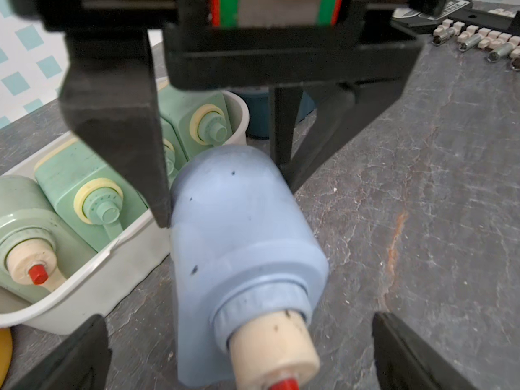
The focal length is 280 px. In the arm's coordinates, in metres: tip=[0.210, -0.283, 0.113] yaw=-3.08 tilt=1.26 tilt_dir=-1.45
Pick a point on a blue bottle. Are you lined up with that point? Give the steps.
Blue bottle: pixel (235, 242)
Going straight down, the gripper lands at: (236, 332)
Offset right in the picture: about 0.006 m
Offset up in the picture: about 0.016 m
Picture right, in the arm's axes = (cos(yaw), sin(yaw)) = (cos(-3.08), sin(-3.08)) = (-0.998, -0.062)
Picture up, in the arm's axes = (-sin(yaw), cos(yaw)) = (0.062, -0.998)
Move = offset right * picture right + offset up * picture up = 0.006 * (-0.998, -0.062) + 0.016 * (0.062, -0.998) = (-0.005, -0.016) m
Target = tip + move = (0.210, -0.283) + (-0.005, -0.016) = (0.205, -0.299) m
Length of the move = sqrt((-0.005)^2 + (-0.016)^2) = 0.017 m
Lined up (within 0.02 m)? 0.017 < 0.02, so yes
